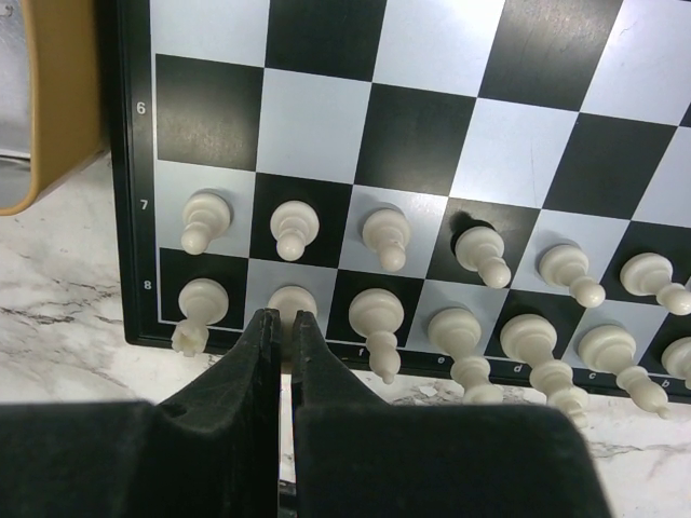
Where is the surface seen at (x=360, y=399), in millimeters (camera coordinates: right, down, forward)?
(2, 24, 79)

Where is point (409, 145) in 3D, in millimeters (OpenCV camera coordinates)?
(19, -35, 147)

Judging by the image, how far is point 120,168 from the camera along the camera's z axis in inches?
5.69

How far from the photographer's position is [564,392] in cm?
15.2

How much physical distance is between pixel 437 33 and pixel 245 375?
0.10 meters

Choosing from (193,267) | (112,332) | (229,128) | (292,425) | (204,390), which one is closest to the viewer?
(292,425)

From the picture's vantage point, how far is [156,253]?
0.522 feet

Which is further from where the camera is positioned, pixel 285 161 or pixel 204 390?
pixel 285 161

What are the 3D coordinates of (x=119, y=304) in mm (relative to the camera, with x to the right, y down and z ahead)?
(-94, 19, 187)

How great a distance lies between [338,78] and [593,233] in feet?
0.33

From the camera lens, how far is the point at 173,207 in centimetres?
15.2

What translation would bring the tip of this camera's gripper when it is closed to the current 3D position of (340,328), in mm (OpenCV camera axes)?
(16, 7, 30)

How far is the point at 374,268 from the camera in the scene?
0.17 metres

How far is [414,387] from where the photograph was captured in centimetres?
21.8

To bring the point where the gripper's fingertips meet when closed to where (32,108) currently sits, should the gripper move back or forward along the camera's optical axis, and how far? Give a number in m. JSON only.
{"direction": "back", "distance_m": 0.045}

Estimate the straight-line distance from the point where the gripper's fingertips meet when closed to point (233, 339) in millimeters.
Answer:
42

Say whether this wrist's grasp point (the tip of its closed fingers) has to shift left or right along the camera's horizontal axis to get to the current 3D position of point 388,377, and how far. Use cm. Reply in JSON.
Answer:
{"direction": "right", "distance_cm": 3.1}

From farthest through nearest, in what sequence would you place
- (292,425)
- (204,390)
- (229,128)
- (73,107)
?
(229,128) > (73,107) > (204,390) > (292,425)

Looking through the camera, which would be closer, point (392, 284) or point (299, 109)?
point (299, 109)

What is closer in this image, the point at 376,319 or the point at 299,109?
the point at 299,109

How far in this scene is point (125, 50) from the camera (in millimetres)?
128

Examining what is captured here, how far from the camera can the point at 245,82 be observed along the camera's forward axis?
0.14 meters

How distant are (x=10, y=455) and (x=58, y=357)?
0.662ft

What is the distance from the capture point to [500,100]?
0.14 metres

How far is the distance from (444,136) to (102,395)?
18.8 centimetres

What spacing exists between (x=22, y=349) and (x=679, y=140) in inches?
10.29

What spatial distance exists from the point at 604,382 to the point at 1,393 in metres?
0.27
